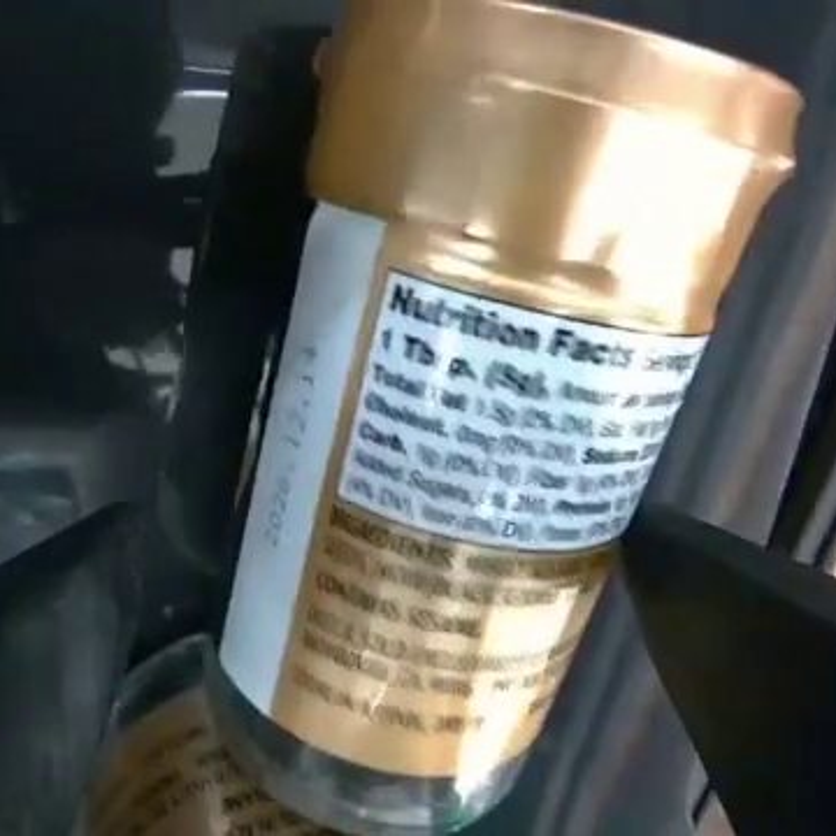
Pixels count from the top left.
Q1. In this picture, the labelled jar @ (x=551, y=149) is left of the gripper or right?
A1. right

